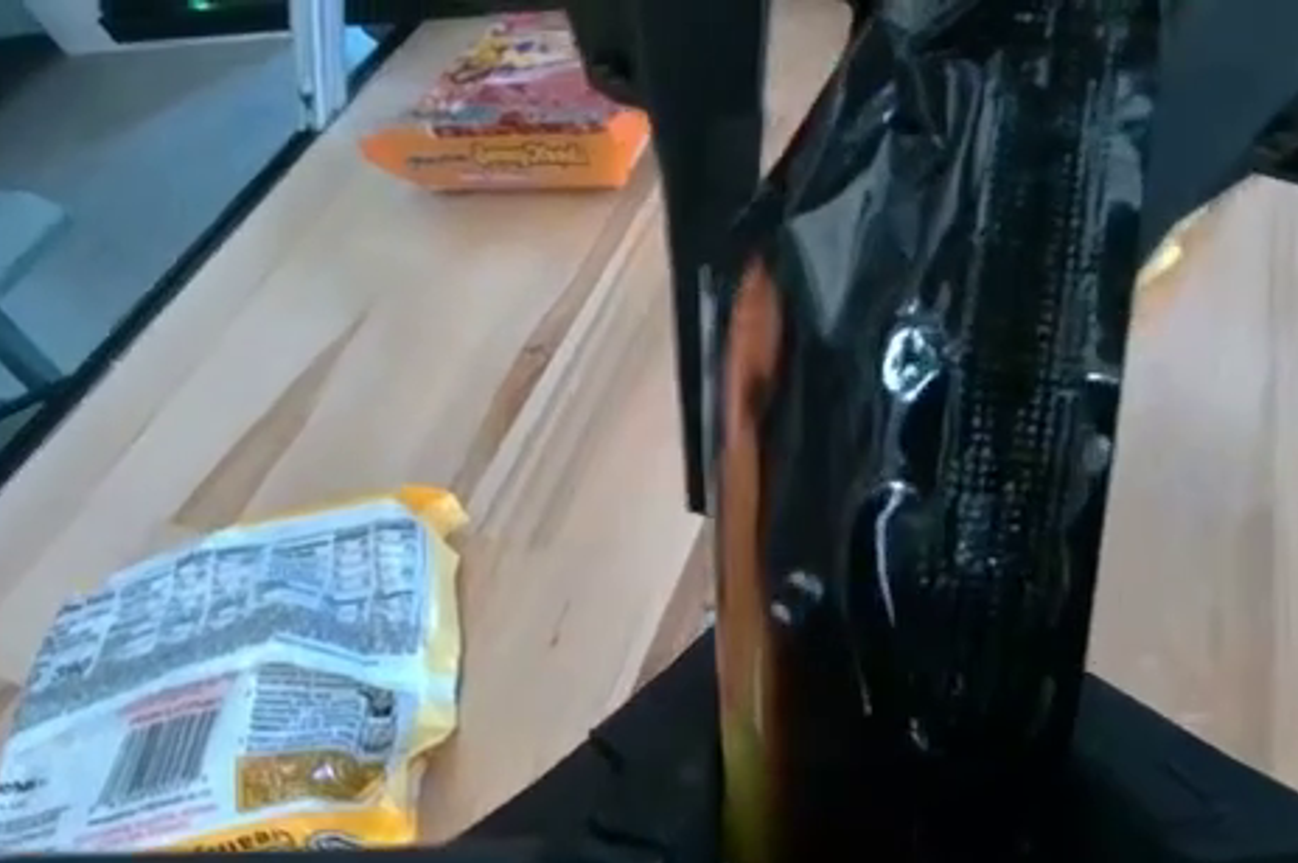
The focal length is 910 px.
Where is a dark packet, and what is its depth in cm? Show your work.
Position in the image: (923, 275)
Edges: (713, 483), (1104, 515)
Size in the image = sqrt((1104 - 713)^2 + (515 - 483)^2) = 392 px
True size: about 3.1 cm
Depth = focal length * true size / size in the image = 910 * 3.1 / 392 = 7.2 cm
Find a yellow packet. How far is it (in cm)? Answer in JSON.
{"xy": [234, 718], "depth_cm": 23.8}
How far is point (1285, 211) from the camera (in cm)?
30.2
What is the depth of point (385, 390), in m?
0.356
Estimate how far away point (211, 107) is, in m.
2.134
